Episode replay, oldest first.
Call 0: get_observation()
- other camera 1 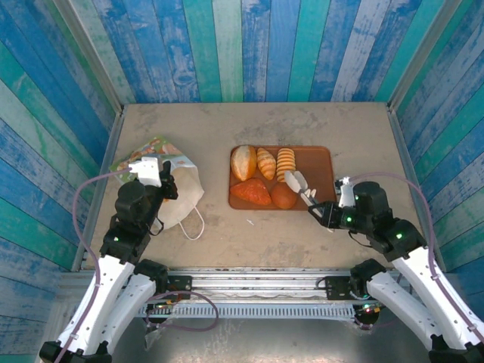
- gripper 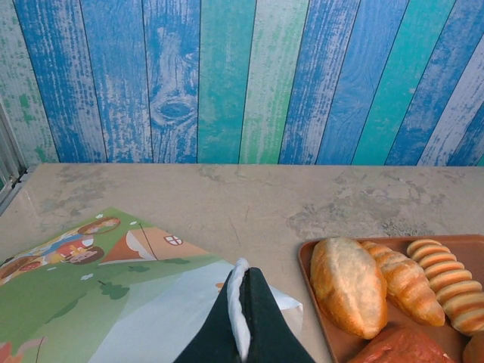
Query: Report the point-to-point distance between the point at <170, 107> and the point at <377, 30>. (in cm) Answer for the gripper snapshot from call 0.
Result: 42.9 centimetres
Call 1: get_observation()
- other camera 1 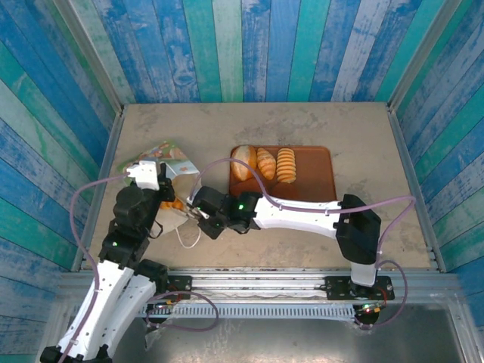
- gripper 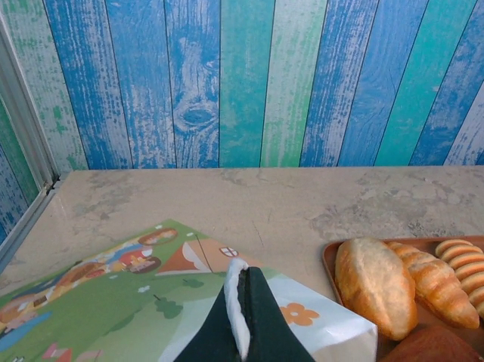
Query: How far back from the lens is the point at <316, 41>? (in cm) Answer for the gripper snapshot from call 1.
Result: 55.4 centimetres
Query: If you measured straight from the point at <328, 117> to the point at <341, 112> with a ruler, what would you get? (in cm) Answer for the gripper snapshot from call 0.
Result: 2.9 centimetres
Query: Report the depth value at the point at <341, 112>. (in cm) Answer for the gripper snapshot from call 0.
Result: 65.1 centimetres
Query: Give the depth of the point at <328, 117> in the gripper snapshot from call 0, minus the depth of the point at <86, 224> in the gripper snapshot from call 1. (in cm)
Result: 16.1 centimetres
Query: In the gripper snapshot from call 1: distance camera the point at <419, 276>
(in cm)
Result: 39.0 centimetres
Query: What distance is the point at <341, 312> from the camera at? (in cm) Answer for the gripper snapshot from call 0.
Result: 35.9 centimetres
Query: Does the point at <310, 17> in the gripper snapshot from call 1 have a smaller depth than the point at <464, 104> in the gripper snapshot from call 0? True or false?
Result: true
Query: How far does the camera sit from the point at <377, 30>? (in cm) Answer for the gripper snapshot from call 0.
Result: 56.2 centimetres
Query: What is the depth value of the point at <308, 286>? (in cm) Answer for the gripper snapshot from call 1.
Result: 41.7 centimetres
